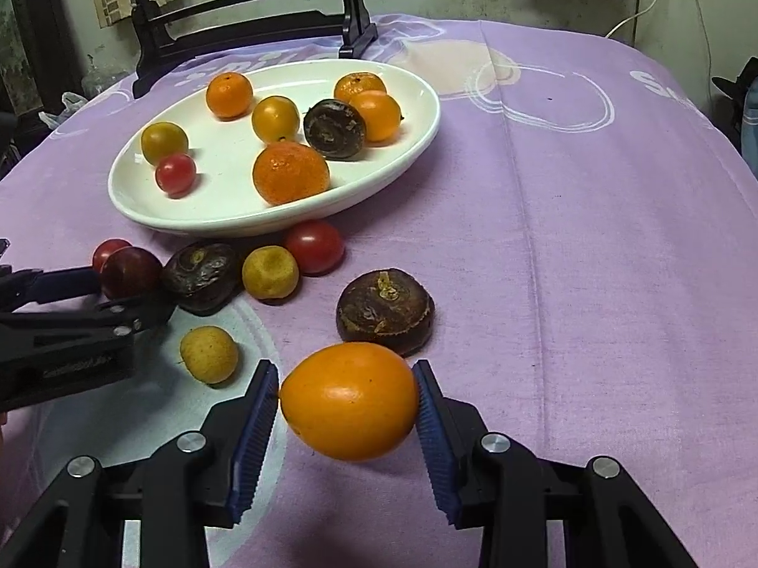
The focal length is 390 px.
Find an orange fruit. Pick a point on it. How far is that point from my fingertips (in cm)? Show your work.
Where the fingertips would meet: at (348, 379), depth: about 12.9 cm
Orange fruit: at (350, 400), depth: about 9.7 cm
Ahead = object depth - fingertip depth = 9.7 - 12.9 = -3.2 cm
Right of the fingertips: about 0.0 cm
Down from the fingertips: about -0.3 cm
Distance = sqrt(ahead^2 + right^2 + down^2) = sqrt((-3.2)^2 + 0.0^2 + (-0.3)^2) = 3.2 cm
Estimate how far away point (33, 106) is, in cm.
113.8
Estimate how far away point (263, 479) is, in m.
0.134
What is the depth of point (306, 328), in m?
0.179
